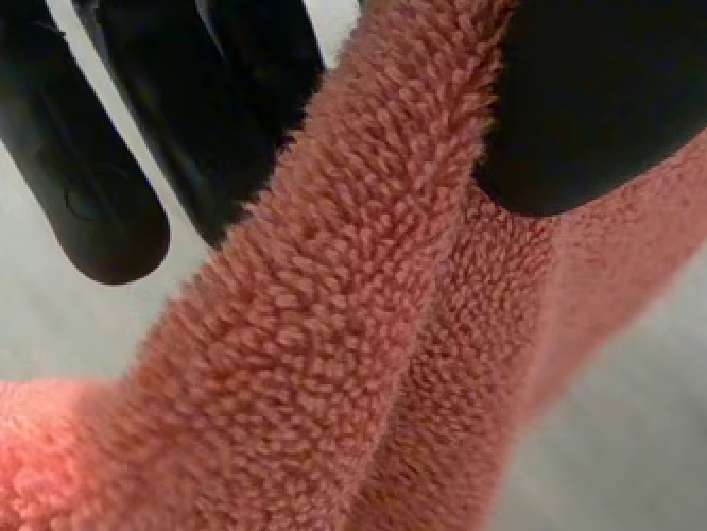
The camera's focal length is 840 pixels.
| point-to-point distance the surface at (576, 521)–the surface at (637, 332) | 165 millimetres. |
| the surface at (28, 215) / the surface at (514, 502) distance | 434 millimetres. |
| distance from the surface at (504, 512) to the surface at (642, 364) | 172 millimetres. |
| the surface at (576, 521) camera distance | 651 millimetres. |
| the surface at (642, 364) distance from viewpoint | 696 millimetres. |
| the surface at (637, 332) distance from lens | 702 millimetres. |
